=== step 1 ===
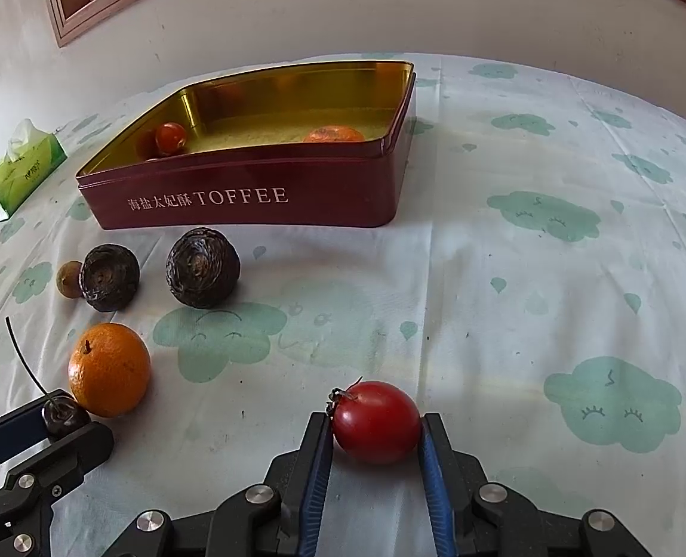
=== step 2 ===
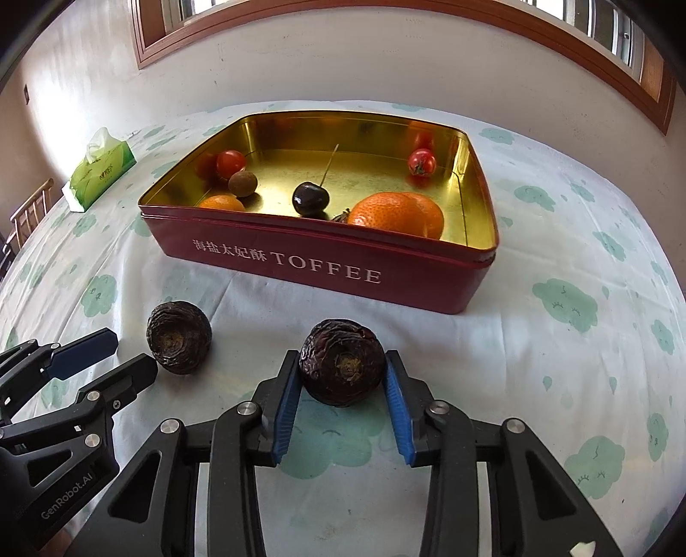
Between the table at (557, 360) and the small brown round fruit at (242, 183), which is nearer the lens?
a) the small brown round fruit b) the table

b)

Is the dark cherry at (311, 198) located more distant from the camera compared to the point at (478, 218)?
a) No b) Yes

b)

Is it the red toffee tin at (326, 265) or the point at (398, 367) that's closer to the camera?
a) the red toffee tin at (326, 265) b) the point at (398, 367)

b)

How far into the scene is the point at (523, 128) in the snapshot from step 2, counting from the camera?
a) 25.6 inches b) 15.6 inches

b)

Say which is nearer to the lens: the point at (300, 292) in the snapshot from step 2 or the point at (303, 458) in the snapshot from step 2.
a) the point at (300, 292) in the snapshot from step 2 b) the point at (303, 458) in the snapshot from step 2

b)

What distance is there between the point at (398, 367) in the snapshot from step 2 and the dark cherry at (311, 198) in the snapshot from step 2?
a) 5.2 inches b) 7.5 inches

a)

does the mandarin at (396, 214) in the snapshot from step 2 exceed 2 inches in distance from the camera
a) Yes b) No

a)

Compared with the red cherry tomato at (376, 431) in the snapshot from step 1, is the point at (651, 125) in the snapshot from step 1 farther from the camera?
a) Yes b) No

a)

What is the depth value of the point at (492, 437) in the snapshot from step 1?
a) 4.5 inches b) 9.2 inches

a)

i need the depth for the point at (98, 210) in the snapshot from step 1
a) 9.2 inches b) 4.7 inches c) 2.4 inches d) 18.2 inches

a)

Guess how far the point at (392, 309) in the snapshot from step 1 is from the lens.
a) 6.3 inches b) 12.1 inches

a)

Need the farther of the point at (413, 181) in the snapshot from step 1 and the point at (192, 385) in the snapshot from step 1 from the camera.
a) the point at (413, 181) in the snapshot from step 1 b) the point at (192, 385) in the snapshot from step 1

a)

